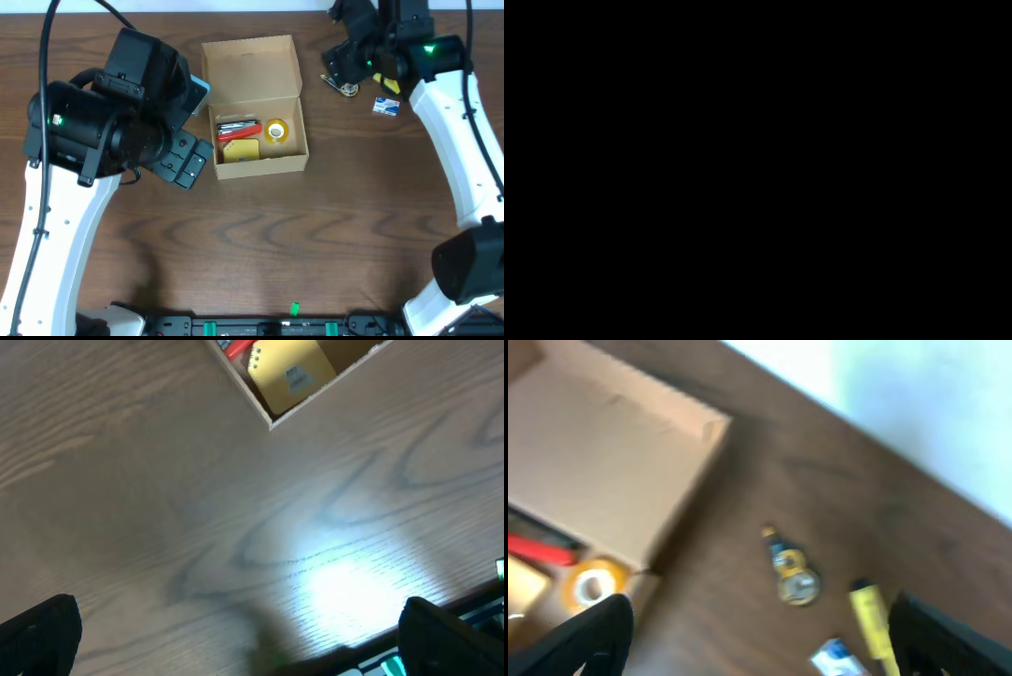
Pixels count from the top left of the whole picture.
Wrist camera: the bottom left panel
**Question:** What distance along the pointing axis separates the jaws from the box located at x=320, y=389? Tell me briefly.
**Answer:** Approximately 29.5 centimeters.

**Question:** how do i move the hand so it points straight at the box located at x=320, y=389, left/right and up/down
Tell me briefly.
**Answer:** About 8.7 centimeters to the right and 1.0 centimeters up.

